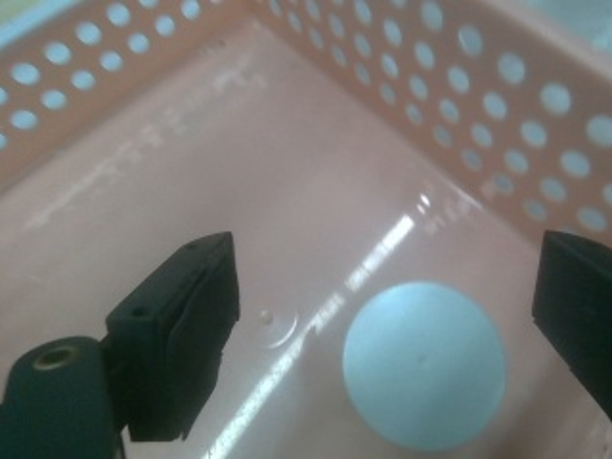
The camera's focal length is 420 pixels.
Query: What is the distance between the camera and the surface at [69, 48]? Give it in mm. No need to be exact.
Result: That's 186 mm.
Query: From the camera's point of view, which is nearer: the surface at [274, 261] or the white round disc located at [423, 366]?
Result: It's the white round disc located at [423, 366].
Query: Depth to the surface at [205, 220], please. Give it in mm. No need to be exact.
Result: Its depth is about 186 mm.
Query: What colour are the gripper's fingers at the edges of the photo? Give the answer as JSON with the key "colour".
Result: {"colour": "black"}
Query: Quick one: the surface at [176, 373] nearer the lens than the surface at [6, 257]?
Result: yep
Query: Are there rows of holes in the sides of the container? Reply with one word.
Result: Yes
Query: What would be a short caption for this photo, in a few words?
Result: Gripper reaching into a plastic basket
